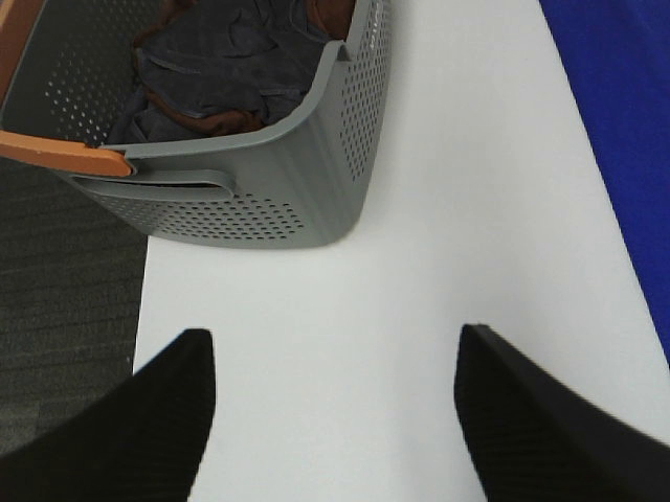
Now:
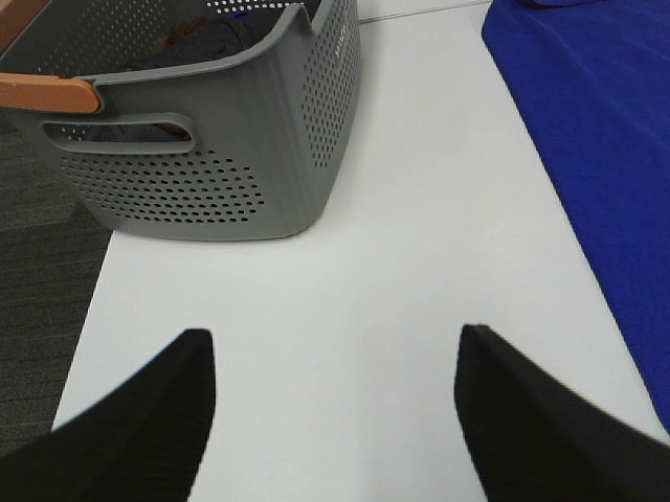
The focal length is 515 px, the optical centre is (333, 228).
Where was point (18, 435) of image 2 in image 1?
[73, 356]
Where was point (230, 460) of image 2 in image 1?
[292, 482]
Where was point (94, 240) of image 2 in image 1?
hidden
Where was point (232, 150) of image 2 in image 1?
[271, 191]
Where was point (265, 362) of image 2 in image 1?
[315, 383]
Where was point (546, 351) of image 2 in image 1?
[591, 380]
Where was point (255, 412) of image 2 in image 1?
[311, 435]
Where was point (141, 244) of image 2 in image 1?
[179, 249]
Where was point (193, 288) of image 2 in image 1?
[237, 300]
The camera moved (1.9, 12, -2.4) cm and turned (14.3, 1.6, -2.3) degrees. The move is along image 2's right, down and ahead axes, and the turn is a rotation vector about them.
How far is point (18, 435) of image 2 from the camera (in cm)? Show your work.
Match in image 1: (73, 356)
Lens distortion: small
With the camera's turn undone = (73, 356) rotated by (-14.3, -1.6, 2.3) degrees = (19, 495)
Disparity in y = 495 - 435 = 60 px
Pixels from centre = 495 - 228 = 267 px
Depth = (focal length * move down - pixels from centre * move ahead) / disparity = (515 * 12 - 267 * (-2.4)) / 60 = (6180 - (-640.8)) / 60 = 6820.8 / 60 = 113.7 cm
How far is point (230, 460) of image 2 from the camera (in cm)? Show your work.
Match in image 1: (292, 482)
Lens distortion: small
With the camera's turn undone = (292, 482) rotated by (-14.3, -1.6, 2.3) degrees = (254, 667)
Disparity in y = 667 - 460 = 207 px
Pixels from centre = 667 - 228 = 439 px
Depth = (focal length * move down - pixels from centre * move ahead) / disparity = (515 * 12 - 439 * (-2.4)) / 207 = (6180 - (-1053.6)) / 207 = 7233.6 / 207 = 34.9 cm
